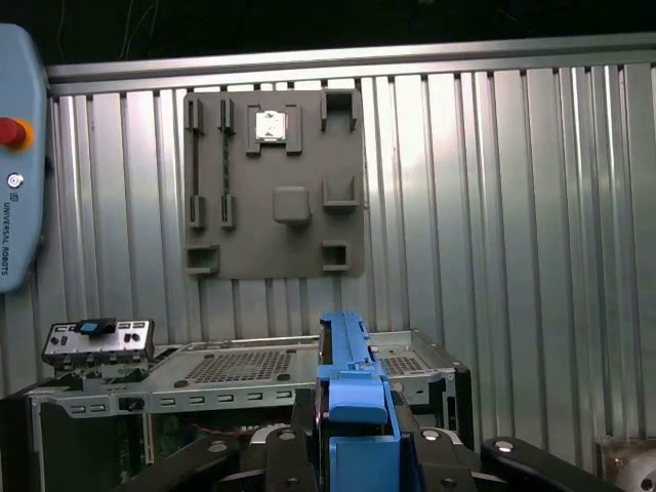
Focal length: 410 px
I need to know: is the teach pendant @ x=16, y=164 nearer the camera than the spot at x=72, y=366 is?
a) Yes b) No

b

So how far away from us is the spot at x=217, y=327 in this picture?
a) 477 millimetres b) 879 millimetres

a

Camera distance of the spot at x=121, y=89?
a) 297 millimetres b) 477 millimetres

b

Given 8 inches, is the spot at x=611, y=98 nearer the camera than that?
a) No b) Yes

a

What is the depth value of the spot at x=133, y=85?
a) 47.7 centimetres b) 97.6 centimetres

a

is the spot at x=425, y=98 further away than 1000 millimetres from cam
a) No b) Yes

a

